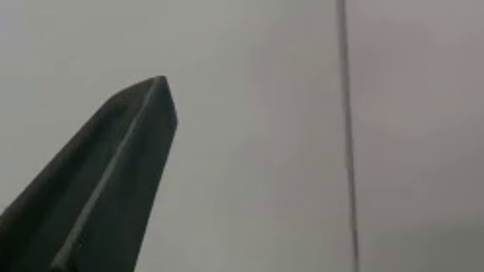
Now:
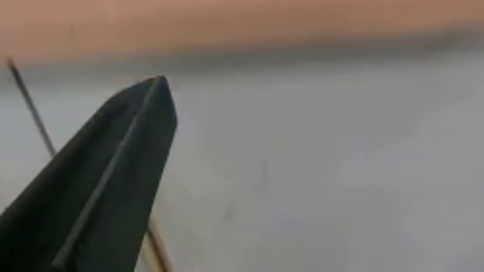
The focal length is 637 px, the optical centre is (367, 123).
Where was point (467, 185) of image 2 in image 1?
out of view
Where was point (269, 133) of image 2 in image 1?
out of view
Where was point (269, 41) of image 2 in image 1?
out of view
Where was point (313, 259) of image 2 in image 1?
out of view
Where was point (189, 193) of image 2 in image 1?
out of view
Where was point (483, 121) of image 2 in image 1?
out of view
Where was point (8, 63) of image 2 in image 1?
out of view
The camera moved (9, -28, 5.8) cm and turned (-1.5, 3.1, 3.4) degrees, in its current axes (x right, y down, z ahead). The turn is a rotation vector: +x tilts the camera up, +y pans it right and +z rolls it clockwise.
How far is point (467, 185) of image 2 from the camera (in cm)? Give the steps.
Same point in image 1: out of view, so can't triangulate
Depth by eye ≈ 31.4 cm
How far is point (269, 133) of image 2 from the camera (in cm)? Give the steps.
Same point in image 1: out of view, so can't triangulate
Depth by eye ≈ 27.1 cm
